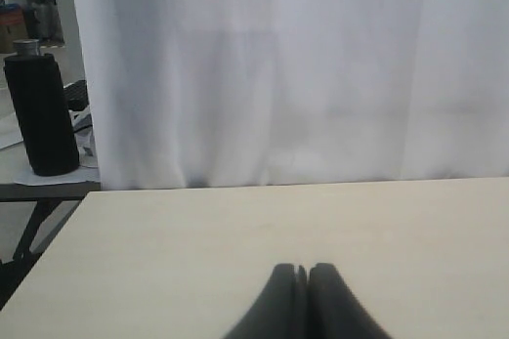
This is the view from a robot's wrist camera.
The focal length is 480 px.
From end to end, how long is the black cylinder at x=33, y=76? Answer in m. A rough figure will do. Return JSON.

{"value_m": 0.19}

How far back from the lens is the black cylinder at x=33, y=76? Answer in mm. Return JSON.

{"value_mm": 724}

